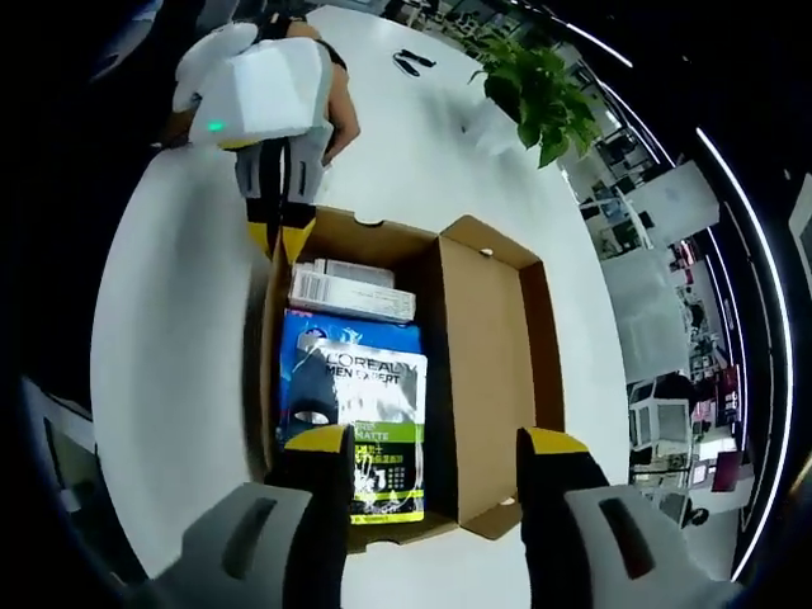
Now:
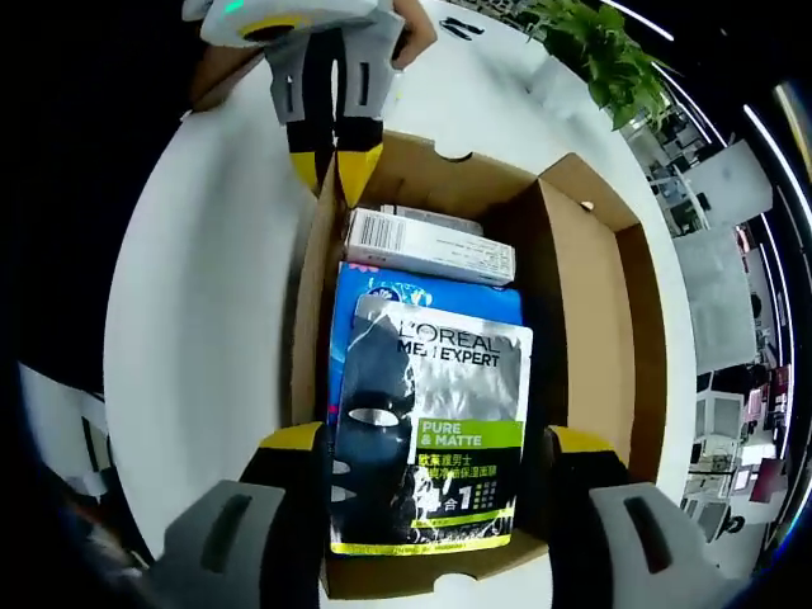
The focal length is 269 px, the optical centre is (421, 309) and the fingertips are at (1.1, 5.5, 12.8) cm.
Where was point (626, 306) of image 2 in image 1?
[524, 332]
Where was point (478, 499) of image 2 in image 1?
[392, 480]
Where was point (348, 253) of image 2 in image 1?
[290, 301]
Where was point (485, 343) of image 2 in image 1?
[388, 367]
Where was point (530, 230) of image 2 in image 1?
[431, 277]
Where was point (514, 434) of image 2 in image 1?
[415, 432]
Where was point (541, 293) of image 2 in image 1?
[436, 328]
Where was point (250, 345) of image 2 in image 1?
[220, 365]
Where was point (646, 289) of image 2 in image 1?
[543, 318]
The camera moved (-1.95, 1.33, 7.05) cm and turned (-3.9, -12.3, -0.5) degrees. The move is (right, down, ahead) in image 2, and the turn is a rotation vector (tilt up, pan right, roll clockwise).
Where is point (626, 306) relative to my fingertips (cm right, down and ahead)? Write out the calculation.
Same point in image 1: (524, 332)
Lens distortion: too large to triangulate
Estimated depth ≈ 22.7 cm
Right of the camera ≈ 22.0 cm
Down from the camera ≈ -0.4 cm
From the fingertips = (right, down, depth) - fingertips = (22.0, -0.4, 22.7) - (1.1, 5.5, 12.8) = (20.9, -5.9, 9.9) cm
Would closing now pinch that exact spot? no
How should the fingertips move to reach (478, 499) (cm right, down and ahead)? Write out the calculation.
Same point in image 1: (392, 480)
Lens distortion: too large to triangulate
Estimated depth ≈ 13.6 cm
Right of the camera ≈ 3.6 cm
Down from the camera ≈ 12.0 cm
From the fingertips = (right, down, depth) - fingertips = (3.6, 12.0, 13.6) - (1.1, 5.5, 12.8) = (2.5, 6.5, 0.8) cm
Would closing now pinch that exact spot? no
